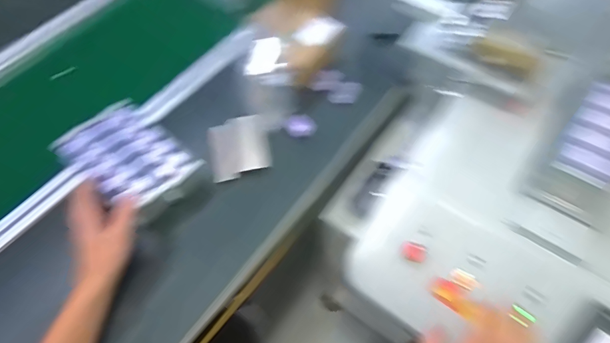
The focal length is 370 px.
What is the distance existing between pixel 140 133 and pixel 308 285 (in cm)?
77.2

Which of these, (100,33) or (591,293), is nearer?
(591,293)

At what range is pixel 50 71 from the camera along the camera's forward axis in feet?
2.485

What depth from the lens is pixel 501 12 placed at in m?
0.493

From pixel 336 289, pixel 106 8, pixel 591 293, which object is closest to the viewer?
pixel 591 293

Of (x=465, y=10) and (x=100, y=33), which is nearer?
(x=465, y=10)

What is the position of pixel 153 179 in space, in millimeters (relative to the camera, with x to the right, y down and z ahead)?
(-216, 11, 526)

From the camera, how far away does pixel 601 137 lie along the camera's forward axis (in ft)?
1.386

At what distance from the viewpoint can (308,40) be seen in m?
0.622

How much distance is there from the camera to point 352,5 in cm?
111.3

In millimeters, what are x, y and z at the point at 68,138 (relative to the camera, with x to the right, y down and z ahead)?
(-356, -49, 555)

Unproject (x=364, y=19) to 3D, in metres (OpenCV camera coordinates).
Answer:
(0.189, -0.486, 1.182)

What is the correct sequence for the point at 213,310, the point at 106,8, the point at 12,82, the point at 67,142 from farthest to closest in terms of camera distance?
the point at 106,8
the point at 12,82
the point at 67,142
the point at 213,310

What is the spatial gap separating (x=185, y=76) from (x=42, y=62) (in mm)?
320

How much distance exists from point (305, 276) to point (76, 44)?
86.3 cm

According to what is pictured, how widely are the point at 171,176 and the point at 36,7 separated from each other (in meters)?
0.863

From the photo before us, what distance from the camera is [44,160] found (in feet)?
2.810

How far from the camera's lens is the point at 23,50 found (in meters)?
0.717

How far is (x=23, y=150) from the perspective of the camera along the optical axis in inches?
31.34

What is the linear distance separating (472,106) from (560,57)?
123mm

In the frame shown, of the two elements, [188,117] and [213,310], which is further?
[188,117]

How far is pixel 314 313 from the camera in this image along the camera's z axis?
44.37 inches

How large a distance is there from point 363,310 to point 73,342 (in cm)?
83.5
